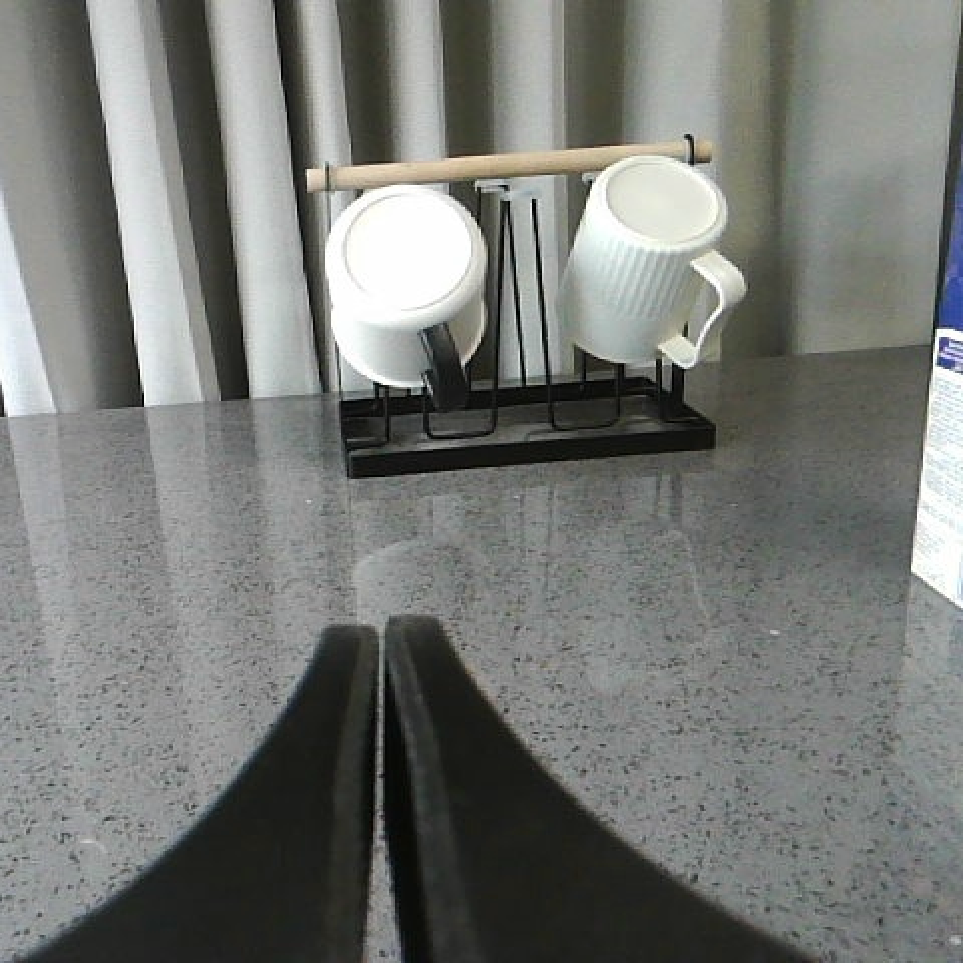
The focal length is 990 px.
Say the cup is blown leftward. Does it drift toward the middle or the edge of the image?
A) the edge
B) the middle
B) the middle
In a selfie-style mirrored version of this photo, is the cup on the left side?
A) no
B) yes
B) yes
